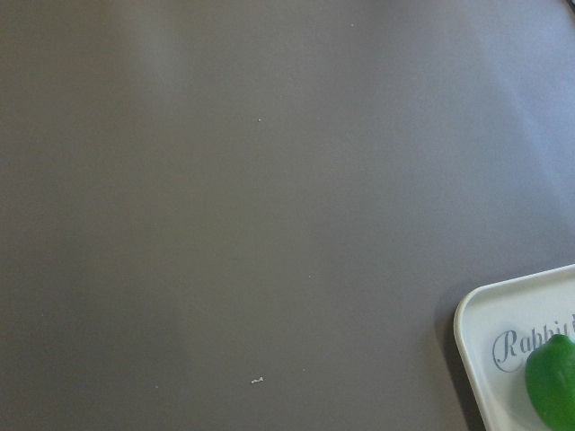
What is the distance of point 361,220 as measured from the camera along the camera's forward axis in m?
0.322

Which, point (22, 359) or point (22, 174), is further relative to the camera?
point (22, 174)

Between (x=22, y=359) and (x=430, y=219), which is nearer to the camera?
(x=22, y=359)

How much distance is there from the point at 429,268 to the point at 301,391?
0.133m

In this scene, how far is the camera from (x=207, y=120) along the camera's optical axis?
325 millimetres

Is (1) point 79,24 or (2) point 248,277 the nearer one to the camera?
(2) point 248,277

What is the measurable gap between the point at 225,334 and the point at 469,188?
9.20 inches

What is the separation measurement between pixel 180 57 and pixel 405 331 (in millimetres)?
277

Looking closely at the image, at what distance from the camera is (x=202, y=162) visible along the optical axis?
312 millimetres

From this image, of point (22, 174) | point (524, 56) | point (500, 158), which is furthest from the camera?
point (524, 56)

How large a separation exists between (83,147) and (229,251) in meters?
0.128

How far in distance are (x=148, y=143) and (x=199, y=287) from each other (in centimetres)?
11.4

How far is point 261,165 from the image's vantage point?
32.1cm

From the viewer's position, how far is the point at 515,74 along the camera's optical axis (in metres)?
0.413

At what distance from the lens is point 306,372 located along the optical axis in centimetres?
27.5

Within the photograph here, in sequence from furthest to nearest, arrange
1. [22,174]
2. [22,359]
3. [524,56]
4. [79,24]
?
[524,56] > [79,24] > [22,174] > [22,359]

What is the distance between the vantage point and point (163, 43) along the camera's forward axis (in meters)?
0.342

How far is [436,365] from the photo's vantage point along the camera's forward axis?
0.966 feet

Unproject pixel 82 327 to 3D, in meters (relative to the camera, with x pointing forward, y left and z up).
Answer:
(0.257, 0.127, -0.067)

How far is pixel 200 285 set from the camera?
0.920 ft

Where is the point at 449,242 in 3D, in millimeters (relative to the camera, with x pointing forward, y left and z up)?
(331, -128, -20)

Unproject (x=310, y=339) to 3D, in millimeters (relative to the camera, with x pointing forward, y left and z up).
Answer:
(283, -15, -83)

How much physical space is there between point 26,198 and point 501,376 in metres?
0.351
